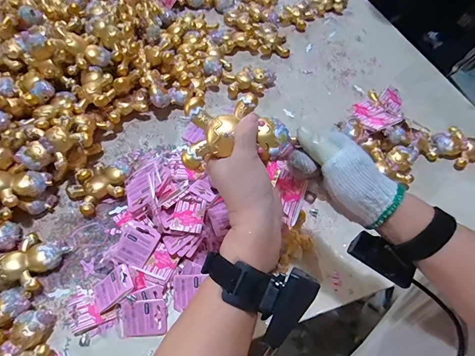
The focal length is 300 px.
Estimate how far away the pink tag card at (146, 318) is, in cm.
41.7
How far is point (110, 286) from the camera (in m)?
0.423
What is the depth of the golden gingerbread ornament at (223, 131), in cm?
31.4
